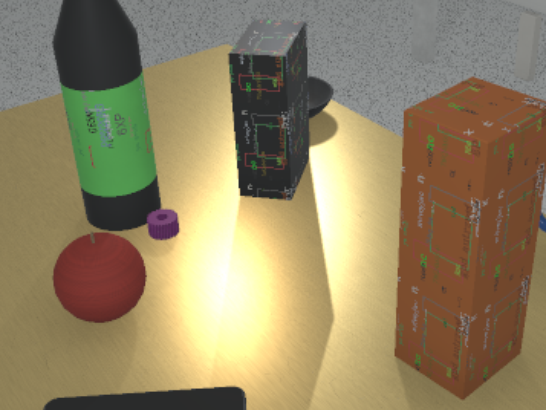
As the crow flies, pixel 254,117 to the bottle @ 103,84 is 152mm.
As the crow flies, pixel 268,191 to the box @ 468,230 is 339mm.
From the viewpoint of this photo, the gear @ 162,224 is 791mm away.
The depth of the box @ 468,230 is 536mm.
